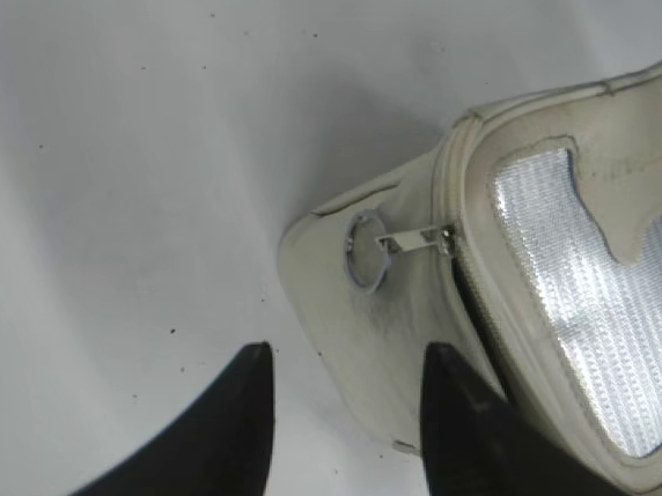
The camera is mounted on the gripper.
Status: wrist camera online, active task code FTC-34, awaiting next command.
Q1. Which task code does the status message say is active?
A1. Task code FTC-34

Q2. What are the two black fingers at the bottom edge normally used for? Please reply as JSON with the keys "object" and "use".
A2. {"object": "black gripper fingers", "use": "grasping and picking things up"}

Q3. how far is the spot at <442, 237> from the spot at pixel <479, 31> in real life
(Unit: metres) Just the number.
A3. 0.27

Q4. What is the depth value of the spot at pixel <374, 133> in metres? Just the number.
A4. 0.33

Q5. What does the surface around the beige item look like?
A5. It is a plain, pale grey surface scattered with small dark specks.

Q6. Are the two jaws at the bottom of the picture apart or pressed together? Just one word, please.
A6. Apart

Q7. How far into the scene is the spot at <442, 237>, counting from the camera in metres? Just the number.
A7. 0.17

